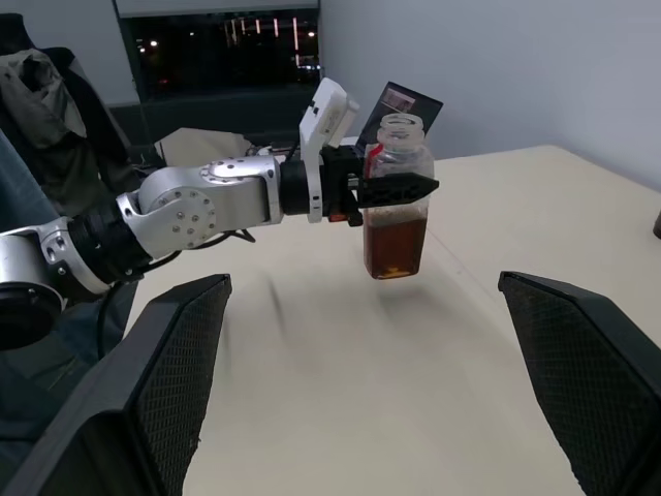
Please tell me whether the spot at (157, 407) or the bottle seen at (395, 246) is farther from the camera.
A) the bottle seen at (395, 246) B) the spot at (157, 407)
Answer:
A
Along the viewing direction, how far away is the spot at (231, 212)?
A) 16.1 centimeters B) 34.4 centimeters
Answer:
B
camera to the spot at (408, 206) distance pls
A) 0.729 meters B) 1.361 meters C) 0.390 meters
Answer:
C
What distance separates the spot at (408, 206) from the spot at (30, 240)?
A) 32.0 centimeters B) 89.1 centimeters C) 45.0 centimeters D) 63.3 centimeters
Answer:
A
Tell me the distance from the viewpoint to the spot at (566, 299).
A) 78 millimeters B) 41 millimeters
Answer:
A
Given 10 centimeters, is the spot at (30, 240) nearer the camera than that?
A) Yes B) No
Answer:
B
